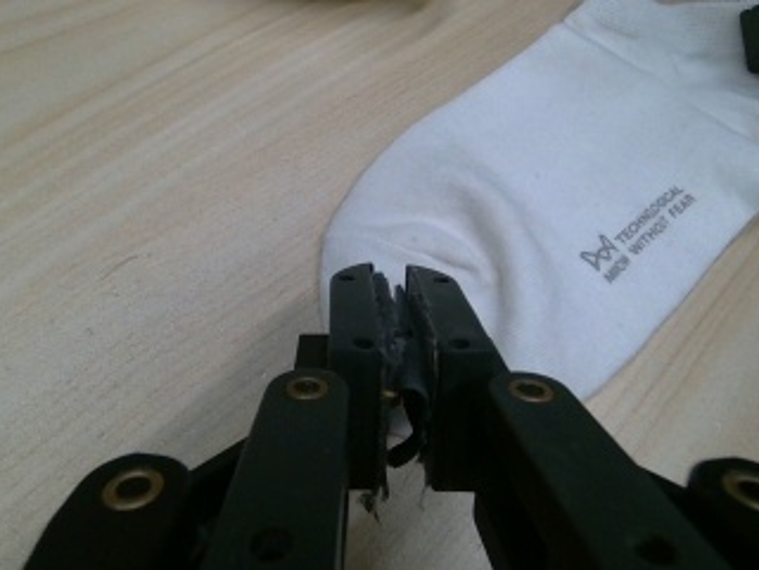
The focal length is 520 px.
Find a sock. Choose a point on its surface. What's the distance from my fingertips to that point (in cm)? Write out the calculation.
Where the fingertips would meet: pixel (390, 319), depth ≈ 11.4 cm
Sock: pixel (570, 188), depth ≈ 14.4 cm
Ahead = object depth - fingertip depth = 14.4 - 11.4 = 3.0 cm
Right of the fingertips ≈ 5.3 cm
Down from the fingertips ≈ -3.5 cm
Straight-line distance = √(ahead² + right² + down²) = √(3.0² + 5.3² + (-3.5)²) = 7.0 cm
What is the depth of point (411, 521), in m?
0.100
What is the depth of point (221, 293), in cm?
11.5
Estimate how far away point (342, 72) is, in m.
0.151
